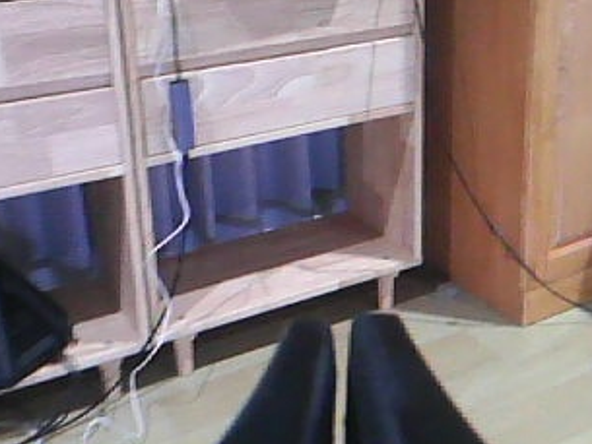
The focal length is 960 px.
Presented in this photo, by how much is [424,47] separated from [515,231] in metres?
0.410

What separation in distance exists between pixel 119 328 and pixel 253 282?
28.7 centimetres

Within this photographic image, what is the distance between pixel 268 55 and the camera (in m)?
1.659

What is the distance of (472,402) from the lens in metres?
1.737

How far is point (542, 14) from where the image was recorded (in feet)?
5.550

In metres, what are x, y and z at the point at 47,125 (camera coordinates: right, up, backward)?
(-0.388, 0.153, -1.523)

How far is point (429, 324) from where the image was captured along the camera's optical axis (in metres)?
1.976

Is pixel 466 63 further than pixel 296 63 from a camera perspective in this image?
Yes

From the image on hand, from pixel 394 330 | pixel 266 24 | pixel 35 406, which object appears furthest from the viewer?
pixel 35 406

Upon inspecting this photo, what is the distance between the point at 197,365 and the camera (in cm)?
188.7

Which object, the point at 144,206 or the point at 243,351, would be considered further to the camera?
the point at 243,351

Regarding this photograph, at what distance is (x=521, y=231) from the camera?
1.879m

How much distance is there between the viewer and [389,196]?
6.672 feet

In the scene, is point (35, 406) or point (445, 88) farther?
point (445, 88)

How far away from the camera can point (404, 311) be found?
2.030 meters

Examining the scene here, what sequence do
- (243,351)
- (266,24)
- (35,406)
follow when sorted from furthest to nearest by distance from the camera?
(243,351) > (35,406) > (266,24)

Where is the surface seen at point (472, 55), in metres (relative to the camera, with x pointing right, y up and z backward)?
(0.349, 0.329, -1.867)

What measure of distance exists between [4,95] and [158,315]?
0.510 metres

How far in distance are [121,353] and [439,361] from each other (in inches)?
23.37

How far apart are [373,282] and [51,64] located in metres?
0.914

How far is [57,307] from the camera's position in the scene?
1735mm

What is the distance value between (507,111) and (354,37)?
0.337 meters

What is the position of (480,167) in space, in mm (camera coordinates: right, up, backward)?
(374, 109, -1934)
